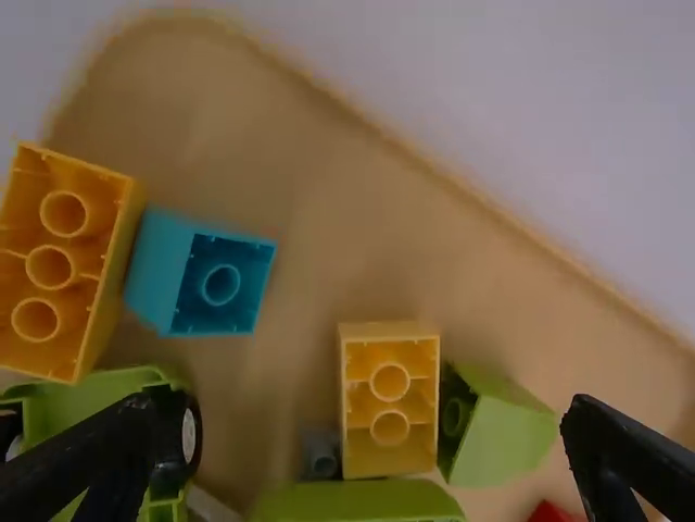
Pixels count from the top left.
lateral correction for the green block @ (506, 434) = 4.8 cm to the right
the green block @ (506, 434) height off gripper centerline, wrist view = 3.7 cm down
fingertips to the small yellow block @ (391, 364) = 4.5 cm
the green block @ (506, 434) observed depth = 13.7 cm
